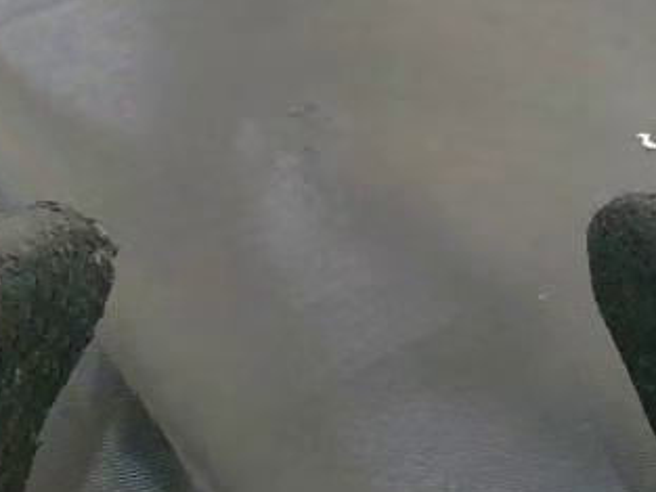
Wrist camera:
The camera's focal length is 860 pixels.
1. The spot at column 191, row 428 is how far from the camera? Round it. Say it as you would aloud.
Thirteen centimetres.
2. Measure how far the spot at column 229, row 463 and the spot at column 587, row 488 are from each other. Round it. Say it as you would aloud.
Five centimetres.
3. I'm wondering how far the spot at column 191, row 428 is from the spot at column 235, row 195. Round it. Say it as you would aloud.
Five centimetres.
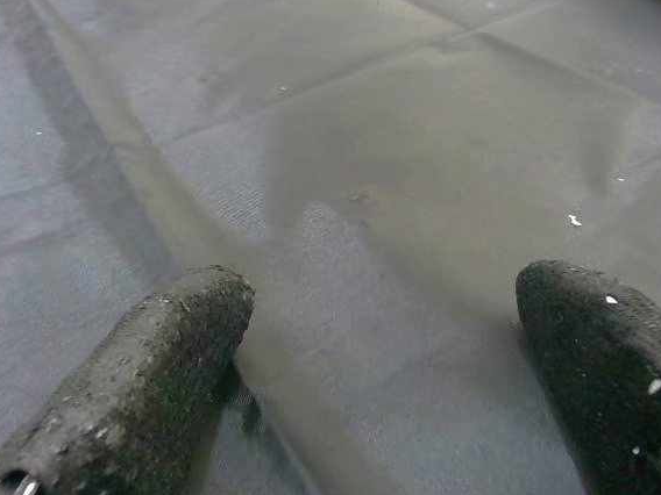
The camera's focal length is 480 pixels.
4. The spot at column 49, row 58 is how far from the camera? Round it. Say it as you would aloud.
Twenty-two centimetres.
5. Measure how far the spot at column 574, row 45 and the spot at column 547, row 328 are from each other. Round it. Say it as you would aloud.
Nineteen centimetres.
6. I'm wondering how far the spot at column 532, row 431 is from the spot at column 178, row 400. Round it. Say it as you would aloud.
Eight centimetres.
